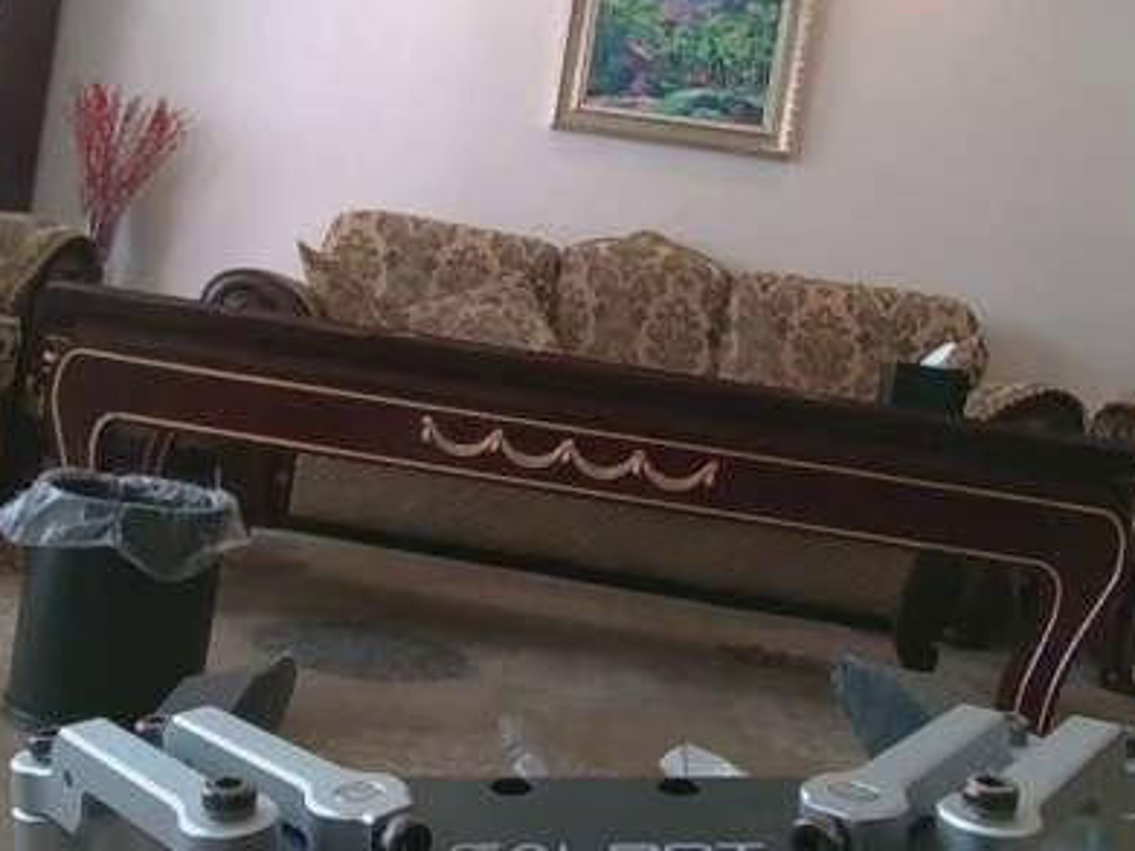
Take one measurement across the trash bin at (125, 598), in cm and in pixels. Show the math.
Real span ≈ 20.5 cm
Edges: (22, 600), (217, 597)
Apparent span = √((217 - 22)² + (600 - 597)²) = 195 px
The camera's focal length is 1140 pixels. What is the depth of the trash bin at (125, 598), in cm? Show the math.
Distance from the camera = focal length · real span / apparent span = 1140 · 20.5 / 195 = 119.8 cm
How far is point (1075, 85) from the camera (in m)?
3.669
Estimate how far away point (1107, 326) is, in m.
3.649
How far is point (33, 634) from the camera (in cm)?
122.2
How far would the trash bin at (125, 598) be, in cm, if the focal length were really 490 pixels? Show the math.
Distance from the camera = focal length · real span / apparent span = 490 · 20.5 / 195 = 51.5 cm
